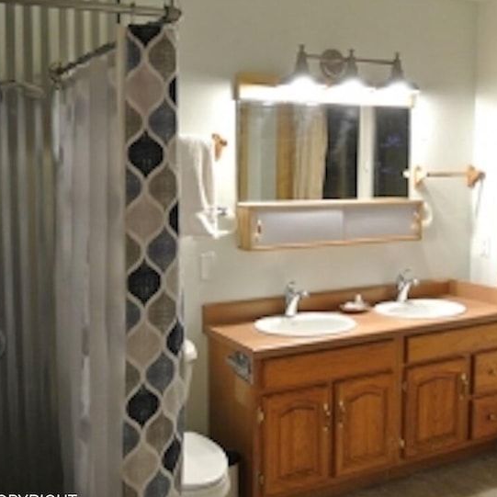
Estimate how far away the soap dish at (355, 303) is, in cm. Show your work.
Opposite edges: (341, 310), (362, 296)
Physical size ≈ 13.2 cm
Apparent size = √((362 − 341)² + (310 − 296)²) = 25 px
Focal length ≈ 660 px
Depth = focal length × physical size / apparent size = 660 × 13.2 / 25 = 348.5 cm
